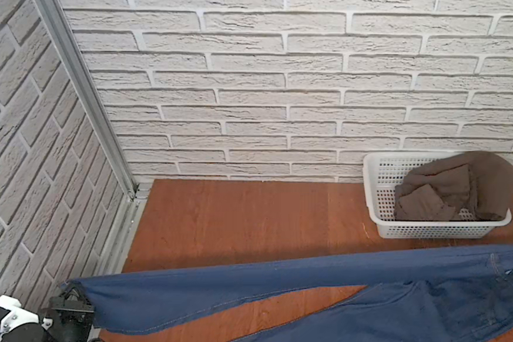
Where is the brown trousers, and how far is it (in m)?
(473, 185), 1.139 m
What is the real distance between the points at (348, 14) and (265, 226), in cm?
54.9
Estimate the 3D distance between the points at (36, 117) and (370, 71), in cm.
72.3
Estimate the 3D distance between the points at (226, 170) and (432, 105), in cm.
59.4
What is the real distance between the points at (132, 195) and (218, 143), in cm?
31.3
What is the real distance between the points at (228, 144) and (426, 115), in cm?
53.4
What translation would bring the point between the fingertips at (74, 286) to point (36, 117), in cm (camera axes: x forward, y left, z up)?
9.5, 13.0, 32.4
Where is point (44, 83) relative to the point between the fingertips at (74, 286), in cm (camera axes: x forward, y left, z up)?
12.3, 13.3, 40.4
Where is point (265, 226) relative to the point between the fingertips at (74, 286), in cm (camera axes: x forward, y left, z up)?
39.5, -29.1, 11.1
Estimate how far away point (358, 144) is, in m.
1.177
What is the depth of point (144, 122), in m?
1.115
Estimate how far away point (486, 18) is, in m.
0.917
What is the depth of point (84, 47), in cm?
95.2
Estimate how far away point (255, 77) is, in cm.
102.0
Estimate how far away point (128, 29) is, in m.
0.928
